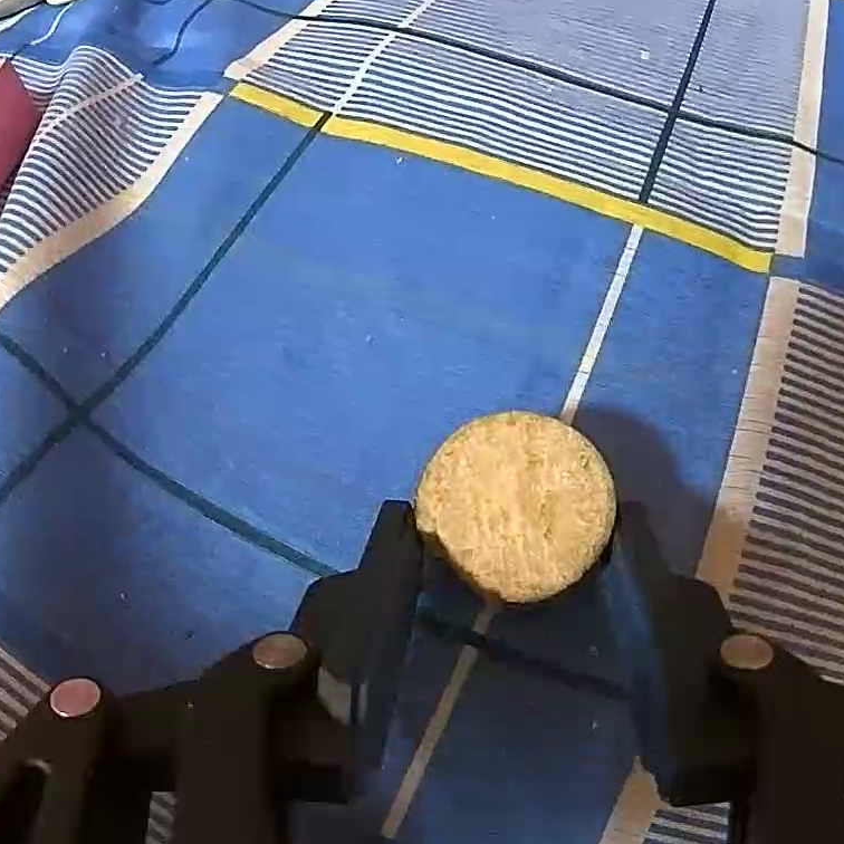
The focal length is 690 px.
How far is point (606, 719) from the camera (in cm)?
11.1
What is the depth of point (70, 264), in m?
0.15
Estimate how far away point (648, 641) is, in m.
0.08
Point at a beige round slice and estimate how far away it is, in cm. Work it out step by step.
Pixel: (515, 498)
Endpoints: (452, 435), (586, 569)
Size in pixels = √((586 − 452)² + (569 − 435)²) = 190 px
Real size ≈ 3.2 cm
Distance = focal length × real size / size in pixels = 690 × 3.2 / 190 = 11.6 cm
